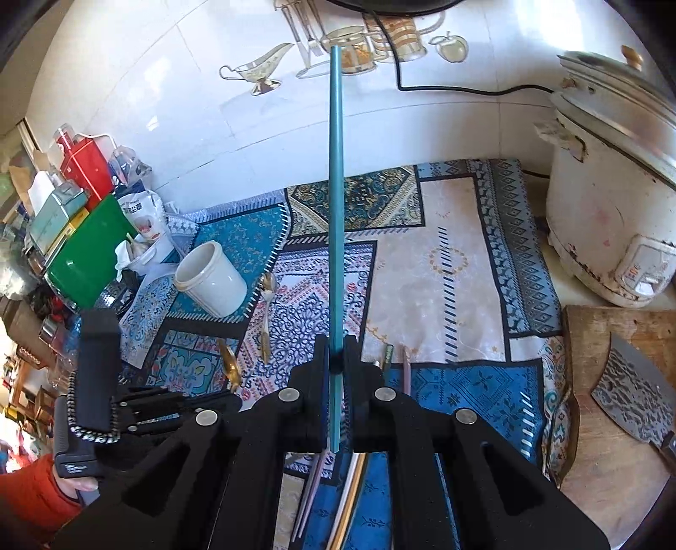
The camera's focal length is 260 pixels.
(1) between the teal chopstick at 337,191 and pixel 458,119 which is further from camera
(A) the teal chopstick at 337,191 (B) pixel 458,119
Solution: B
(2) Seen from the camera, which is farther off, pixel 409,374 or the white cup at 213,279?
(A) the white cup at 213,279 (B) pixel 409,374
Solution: A
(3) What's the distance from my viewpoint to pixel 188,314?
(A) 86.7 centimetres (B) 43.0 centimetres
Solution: B
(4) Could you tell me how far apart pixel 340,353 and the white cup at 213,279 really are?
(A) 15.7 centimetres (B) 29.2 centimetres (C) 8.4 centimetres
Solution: B
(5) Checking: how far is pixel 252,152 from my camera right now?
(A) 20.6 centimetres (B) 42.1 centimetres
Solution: B
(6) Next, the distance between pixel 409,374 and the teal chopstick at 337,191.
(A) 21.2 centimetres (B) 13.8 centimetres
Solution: A
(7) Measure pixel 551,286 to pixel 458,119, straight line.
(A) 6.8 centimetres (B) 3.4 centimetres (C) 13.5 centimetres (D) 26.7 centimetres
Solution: D
